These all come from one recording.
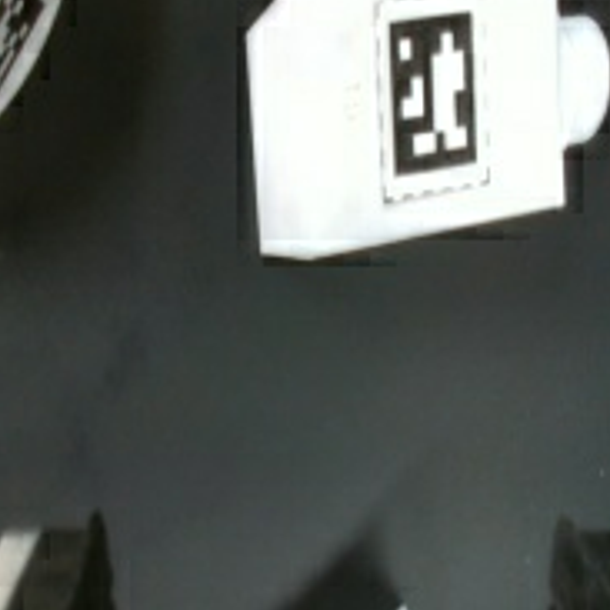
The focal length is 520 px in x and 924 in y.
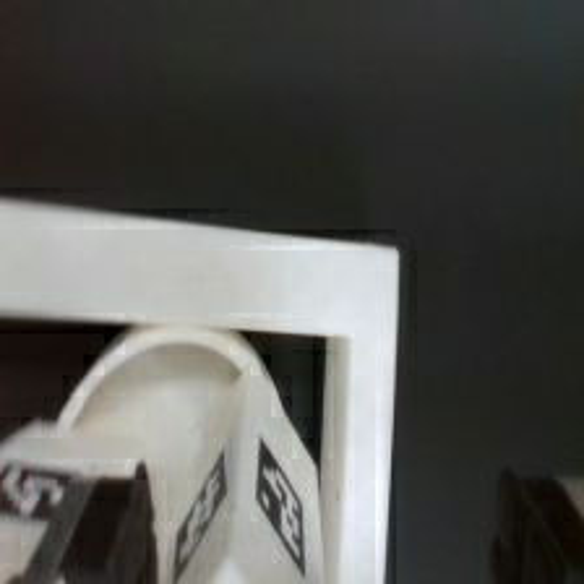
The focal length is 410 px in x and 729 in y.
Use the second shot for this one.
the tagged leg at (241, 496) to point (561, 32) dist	21 cm
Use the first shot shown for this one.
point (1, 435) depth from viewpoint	14 cm
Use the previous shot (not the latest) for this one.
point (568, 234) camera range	17 cm
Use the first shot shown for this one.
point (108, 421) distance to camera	15 cm
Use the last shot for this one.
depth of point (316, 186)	18 cm
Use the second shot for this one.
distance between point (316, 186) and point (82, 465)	11 cm
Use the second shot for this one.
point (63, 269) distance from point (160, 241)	3 cm
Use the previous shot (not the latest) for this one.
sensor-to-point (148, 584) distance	15 cm
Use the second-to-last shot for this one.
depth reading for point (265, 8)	15 cm
